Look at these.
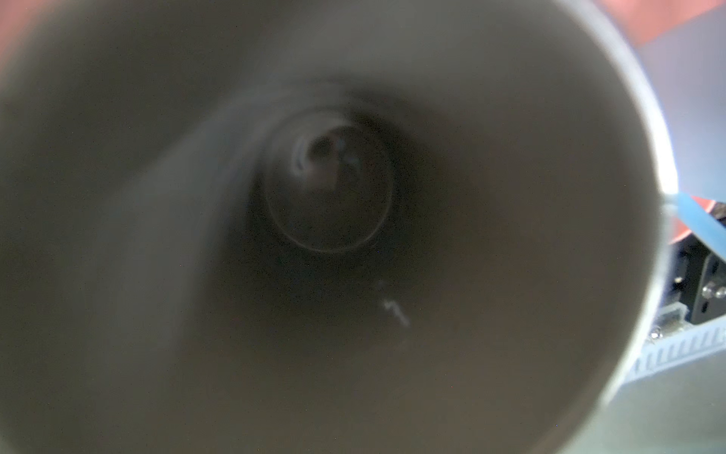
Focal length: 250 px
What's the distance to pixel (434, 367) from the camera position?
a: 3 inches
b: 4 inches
a
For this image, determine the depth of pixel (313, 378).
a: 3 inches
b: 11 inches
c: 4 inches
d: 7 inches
a
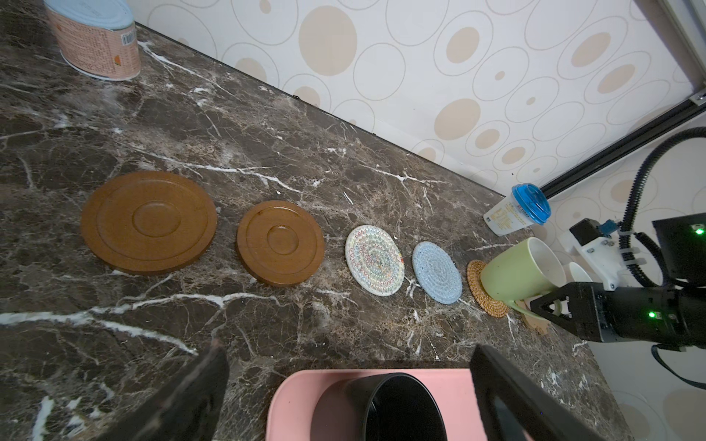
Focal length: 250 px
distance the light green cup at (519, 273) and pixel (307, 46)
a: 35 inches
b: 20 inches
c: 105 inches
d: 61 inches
b
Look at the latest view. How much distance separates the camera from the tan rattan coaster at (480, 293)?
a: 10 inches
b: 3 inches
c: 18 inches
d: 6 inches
c
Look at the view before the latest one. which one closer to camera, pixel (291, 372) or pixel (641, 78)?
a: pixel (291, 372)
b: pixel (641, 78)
b
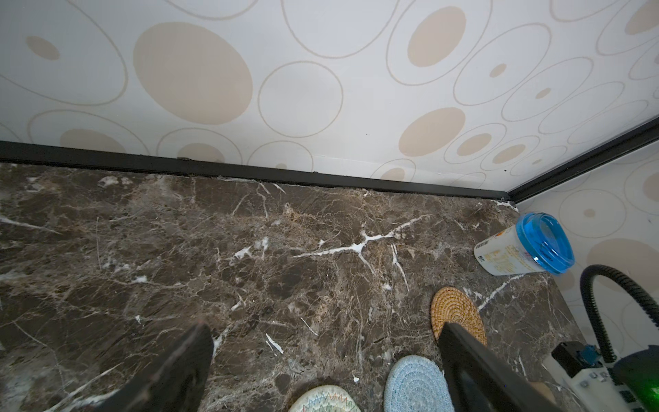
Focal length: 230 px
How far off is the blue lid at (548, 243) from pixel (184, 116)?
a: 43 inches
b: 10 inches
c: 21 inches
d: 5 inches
c
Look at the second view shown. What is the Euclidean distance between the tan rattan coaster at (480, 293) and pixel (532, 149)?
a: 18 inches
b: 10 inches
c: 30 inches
a
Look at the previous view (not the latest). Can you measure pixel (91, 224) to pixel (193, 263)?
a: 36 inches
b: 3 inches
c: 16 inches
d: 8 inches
b
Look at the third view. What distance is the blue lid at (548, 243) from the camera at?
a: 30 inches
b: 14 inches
b
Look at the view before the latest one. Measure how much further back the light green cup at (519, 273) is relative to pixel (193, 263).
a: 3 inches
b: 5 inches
b
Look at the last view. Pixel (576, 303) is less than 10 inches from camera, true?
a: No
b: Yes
a
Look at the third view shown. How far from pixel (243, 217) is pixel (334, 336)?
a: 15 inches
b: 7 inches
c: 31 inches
b
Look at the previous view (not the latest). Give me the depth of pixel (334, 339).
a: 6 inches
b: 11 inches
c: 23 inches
b
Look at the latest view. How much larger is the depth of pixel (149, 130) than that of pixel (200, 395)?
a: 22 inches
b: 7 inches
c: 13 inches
b
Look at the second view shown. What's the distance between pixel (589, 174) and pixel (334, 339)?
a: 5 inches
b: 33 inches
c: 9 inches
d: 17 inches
b
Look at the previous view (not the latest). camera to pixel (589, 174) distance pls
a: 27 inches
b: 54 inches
a
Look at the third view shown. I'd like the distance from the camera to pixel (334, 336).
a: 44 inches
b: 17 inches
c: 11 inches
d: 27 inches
c
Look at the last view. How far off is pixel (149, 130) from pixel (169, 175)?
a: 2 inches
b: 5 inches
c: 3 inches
a
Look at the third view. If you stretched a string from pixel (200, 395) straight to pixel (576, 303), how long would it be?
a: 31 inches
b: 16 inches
a
